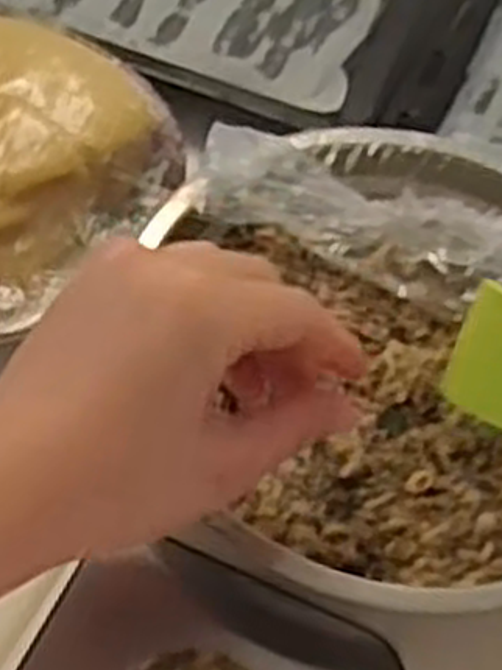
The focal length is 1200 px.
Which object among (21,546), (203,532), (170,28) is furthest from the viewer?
(170,28)

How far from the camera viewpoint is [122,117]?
1.754 ft

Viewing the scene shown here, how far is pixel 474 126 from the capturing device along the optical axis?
0.619 meters

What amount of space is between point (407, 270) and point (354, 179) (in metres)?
0.045

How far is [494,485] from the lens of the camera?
445 mm

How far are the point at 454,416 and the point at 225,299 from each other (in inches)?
5.96

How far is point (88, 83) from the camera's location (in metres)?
0.536

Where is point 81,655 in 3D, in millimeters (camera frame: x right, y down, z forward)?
(-58, 109, 407)

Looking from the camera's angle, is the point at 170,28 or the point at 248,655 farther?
the point at 170,28

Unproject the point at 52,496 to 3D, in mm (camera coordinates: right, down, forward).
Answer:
(-54, 44, 325)

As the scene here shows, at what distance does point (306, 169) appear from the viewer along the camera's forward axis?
1.645 feet

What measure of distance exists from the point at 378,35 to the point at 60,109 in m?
0.190

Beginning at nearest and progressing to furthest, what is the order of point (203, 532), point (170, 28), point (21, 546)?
point (21, 546)
point (203, 532)
point (170, 28)

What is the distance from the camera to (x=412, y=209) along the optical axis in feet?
1.613

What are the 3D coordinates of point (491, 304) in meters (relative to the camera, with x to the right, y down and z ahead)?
(0.085, -0.011, 0.432)

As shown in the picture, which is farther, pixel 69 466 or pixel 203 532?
pixel 203 532

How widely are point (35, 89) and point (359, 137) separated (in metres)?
0.144

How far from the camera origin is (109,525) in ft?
1.093

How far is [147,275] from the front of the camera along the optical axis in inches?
13.30

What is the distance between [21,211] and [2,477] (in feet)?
0.670

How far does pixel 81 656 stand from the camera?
407mm

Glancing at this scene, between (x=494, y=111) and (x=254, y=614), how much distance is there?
321 millimetres
